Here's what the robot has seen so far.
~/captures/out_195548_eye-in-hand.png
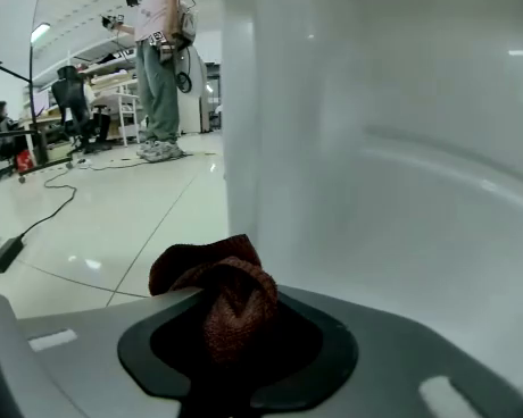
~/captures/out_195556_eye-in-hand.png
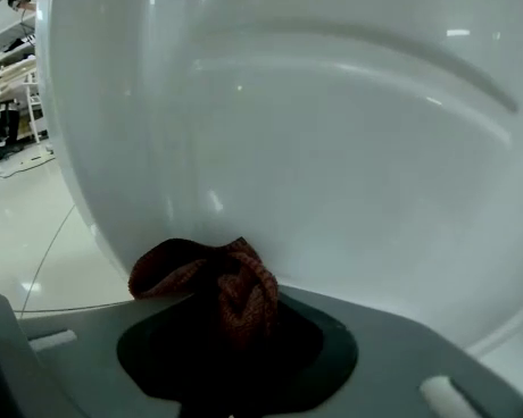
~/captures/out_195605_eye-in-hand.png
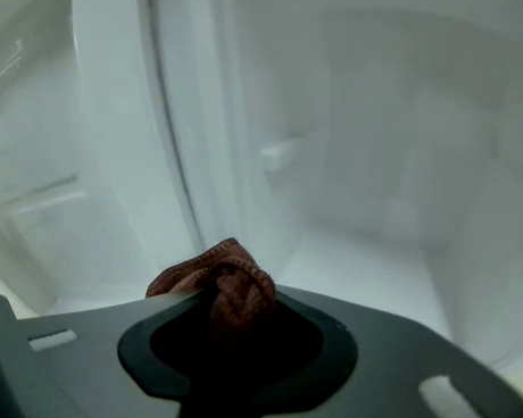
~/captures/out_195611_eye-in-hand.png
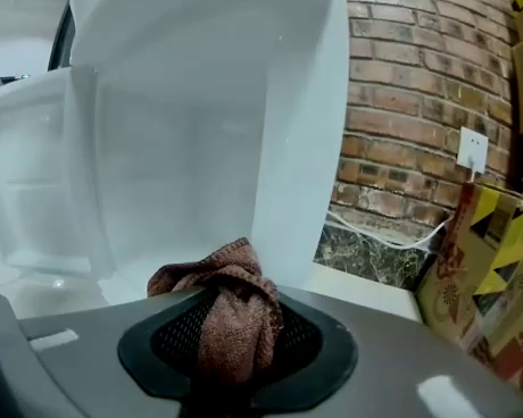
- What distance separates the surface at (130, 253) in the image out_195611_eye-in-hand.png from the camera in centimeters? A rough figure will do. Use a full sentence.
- The distance from the camera to the surface at (130, 253) in the image out_195611_eye-in-hand.png is 25 centimeters.
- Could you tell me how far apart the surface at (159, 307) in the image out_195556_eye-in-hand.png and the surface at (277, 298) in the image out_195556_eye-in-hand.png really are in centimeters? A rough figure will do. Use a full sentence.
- A straight line from the surface at (159, 307) in the image out_195556_eye-in-hand.png to the surface at (277, 298) in the image out_195556_eye-in-hand.png would be 6 centimeters long.
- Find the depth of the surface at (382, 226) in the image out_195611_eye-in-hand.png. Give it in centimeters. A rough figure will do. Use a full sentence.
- The surface at (382, 226) in the image out_195611_eye-in-hand.png sits 39 centimeters from the camera.
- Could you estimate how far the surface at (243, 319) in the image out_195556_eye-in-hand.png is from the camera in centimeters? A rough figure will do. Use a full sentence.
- The distance from the camera to the surface at (243, 319) in the image out_195556_eye-in-hand.png is 8 centimeters.
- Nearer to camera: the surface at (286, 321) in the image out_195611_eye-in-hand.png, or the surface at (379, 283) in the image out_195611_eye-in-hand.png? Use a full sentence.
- Between the surface at (286, 321) in the image out_195611_eye-in-hand.png and the surface at (379, 283) in the image out_195611_eye-in-hand.png, the one more in the foreground is the surface at (286, 321) in the image out_195611_eye-in-hand.png.
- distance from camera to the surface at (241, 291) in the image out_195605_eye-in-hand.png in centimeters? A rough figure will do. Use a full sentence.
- From the lens, the surface at (241, 291) in the image out_195605_eye-in-hand.png is about 9 centimeters away.
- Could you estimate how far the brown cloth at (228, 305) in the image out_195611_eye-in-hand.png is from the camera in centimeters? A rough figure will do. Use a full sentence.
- The brown cloth at (228, 305) in the image out_195611_eye-in-hand.png is at a depth of 9 centimeters.
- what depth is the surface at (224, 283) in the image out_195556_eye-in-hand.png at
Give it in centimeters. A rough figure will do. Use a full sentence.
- As far as I can tell, the surface at (224, 283) in the image out_195556_eye-in-hand.png is 9 centimeters from the camera.
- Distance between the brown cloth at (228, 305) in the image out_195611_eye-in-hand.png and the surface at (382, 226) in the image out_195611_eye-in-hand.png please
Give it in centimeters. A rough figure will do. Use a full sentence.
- The brown cloth at (228, 305) in the image out_195611_eye-in-hand.png and the surface at (382, 226) in the image out_195611_eye-in-hand.png sit about 44 centimeters from each other.
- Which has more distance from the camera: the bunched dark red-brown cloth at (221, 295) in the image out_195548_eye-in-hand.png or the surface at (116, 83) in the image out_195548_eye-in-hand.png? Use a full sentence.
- Checking the surface at (116, 83) in the image out_195548_eye-in-hand.png against the bunched dark red-brown cloth at (221, 295) in the image out_195548_eye-in-hand.png, the farther from the camera turns out to be the surface at (116, 83) in the image out_195548_eye-in-hand.png.
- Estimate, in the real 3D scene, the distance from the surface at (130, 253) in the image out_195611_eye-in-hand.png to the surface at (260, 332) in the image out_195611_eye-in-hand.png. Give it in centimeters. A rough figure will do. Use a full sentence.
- The actual distance between the surface at (130, 253) in the image out_195611_eye-in-hand.png and the surface at (260, 332) in the image out_195611_eye-in-hand.png is close to 29 centimeters.
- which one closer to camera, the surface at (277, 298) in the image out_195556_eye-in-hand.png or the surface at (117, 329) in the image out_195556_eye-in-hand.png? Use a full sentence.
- Comparing the surface at (277, 298) in the image out_195556_eye-in-hand.png and the surface at (117, 329) in the image out_195556_eye-in-hand.png, the smaller distance from the camera belongs to the surface at (117, 329) in the image out_195556_eye-in-hand.png.
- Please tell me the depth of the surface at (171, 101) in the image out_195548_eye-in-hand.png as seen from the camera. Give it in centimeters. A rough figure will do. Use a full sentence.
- The depth of the surface at (171, 101) in the image out_195548_eye-in-hand.png is 94 centimeters.
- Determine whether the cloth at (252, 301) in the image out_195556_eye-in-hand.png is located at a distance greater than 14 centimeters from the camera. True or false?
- False
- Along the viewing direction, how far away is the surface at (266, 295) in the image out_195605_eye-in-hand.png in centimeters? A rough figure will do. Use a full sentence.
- Relative to the camera, the surface at (266, 295) in the image out_195605_eye-in-hand.png sits at a depth of 8 centimeters.
